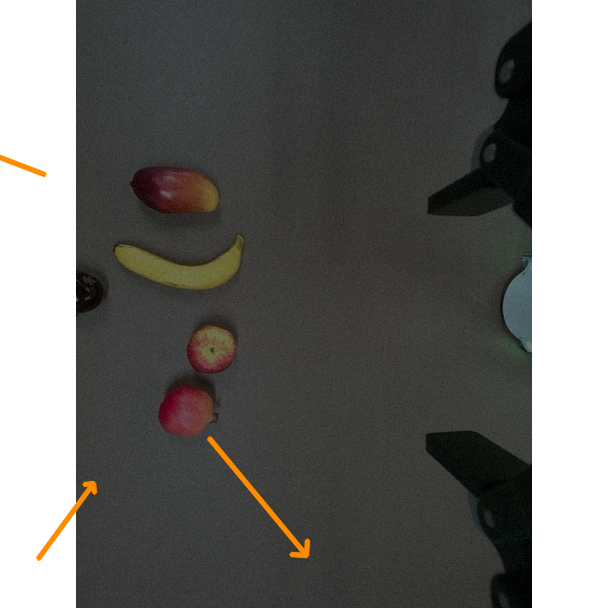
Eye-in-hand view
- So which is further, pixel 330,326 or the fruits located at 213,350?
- It would be pixel 330,326.
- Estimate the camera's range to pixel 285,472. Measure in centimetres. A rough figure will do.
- Estimated at 65 cm.
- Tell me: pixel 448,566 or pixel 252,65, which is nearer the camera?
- It's pixel 252,65.
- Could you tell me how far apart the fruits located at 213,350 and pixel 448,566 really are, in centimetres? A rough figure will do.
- Looks like 65 cm.
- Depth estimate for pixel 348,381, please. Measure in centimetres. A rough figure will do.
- Pixel 348,381 sits about 66 cm away.
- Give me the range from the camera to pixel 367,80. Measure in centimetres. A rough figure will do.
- Around 63 cm.
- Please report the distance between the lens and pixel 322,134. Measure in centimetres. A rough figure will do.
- The depth is 62 cm.
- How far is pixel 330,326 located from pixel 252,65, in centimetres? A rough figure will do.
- Close to 45 cm.
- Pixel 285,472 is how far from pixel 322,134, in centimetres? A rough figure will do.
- Best guess: 59 cm.
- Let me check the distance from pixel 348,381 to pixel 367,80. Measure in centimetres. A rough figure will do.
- roughly 53 cm
